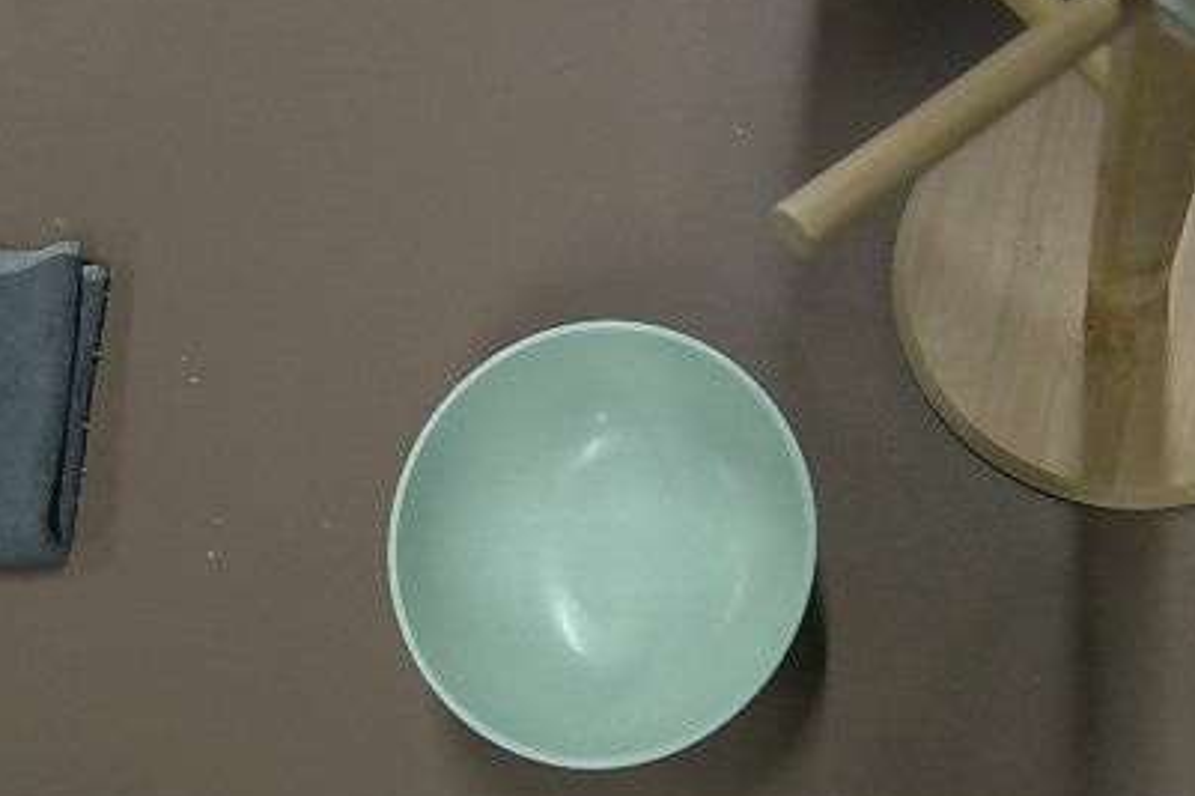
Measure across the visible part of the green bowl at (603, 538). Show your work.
Real size ≈ 13.3 cm
Edge pixels: (601, 323), (601, 767)
Size in pixels = 767 − 323 = 444 px
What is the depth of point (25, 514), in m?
0.515
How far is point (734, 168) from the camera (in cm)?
49.0
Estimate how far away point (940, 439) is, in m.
0.450
